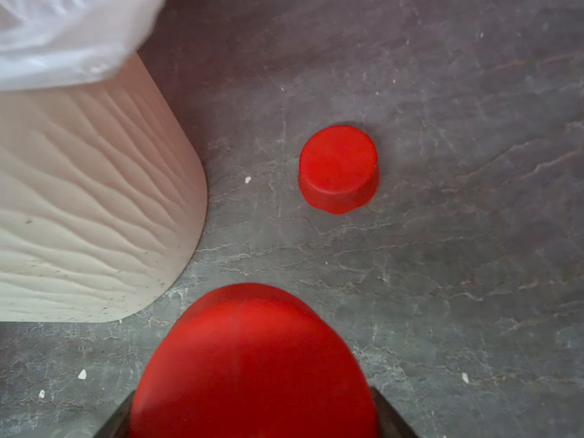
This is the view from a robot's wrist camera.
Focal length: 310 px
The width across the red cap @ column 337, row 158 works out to 6.3 cm.
